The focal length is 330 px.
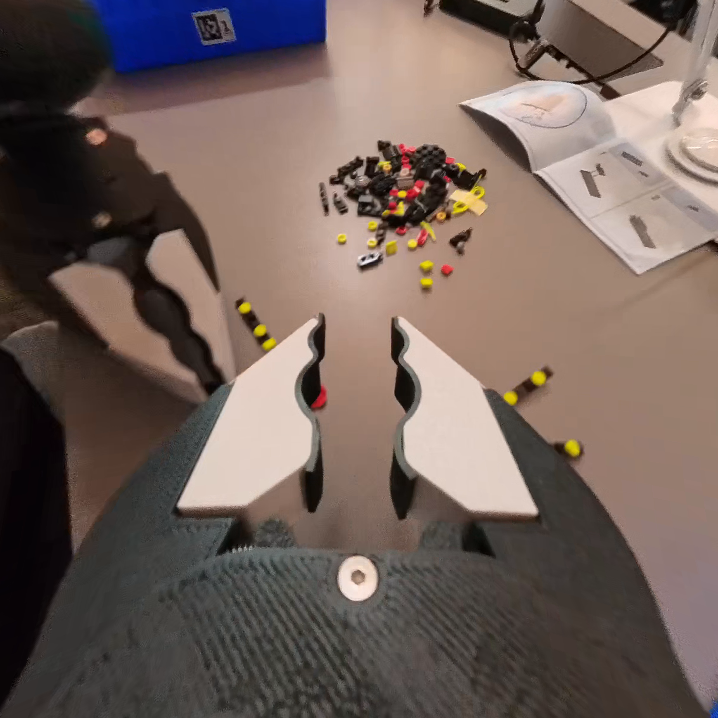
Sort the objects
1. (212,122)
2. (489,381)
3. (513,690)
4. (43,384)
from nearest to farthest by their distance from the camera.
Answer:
(513,690)
(489,381)
(43,384)
(212,122)

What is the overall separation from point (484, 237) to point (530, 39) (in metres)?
0.35

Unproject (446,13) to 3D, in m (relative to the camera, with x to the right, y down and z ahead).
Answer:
(0.121, -0.476, 0.441)

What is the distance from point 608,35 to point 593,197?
0.31 meters

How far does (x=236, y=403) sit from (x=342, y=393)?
14.5 centimetres

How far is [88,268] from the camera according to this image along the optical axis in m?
0.16

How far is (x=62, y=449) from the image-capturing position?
0.23 meters

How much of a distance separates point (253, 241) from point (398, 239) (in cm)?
12.5

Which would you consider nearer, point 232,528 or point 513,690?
point 513,690

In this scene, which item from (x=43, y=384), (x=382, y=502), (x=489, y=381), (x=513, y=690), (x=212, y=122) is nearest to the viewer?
(x=513, y=690)

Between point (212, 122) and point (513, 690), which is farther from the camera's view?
point (212, 122)

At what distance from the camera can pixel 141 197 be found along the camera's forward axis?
6.82 inches

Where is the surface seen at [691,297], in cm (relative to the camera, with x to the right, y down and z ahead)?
(26.1, -4.9, 25.9)

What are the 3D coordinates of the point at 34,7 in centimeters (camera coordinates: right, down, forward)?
(-8.9, -9.7, 8.8)

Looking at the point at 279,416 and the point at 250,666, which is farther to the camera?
the point at 279,416

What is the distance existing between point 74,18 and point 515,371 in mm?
263

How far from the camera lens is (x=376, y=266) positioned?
0.27 meters

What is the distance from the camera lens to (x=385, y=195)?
303 mm

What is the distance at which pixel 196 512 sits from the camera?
0.06m

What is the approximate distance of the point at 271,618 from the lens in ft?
0.15

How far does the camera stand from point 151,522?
0.06 metres

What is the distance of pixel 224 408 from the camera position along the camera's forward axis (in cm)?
8.6

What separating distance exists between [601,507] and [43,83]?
18.5cm
